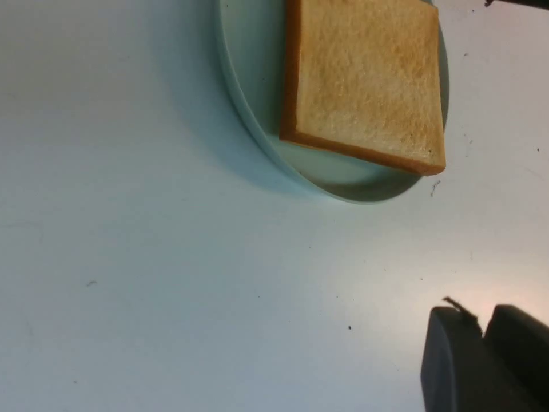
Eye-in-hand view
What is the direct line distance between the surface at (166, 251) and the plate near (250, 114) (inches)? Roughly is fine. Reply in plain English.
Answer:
Straight-line distance, the surface at (166, 251) to the plate near (250, 114): 3 in.
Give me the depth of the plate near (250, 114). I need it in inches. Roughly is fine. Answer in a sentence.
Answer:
The distance from the camera to the plate near (250, 114) is 10 in.
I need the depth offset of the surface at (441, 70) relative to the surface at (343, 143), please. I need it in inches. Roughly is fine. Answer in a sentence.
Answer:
Along the optical axis, the surface at (441, 70) is offset behind the surface at (343, 143) by 4 in.
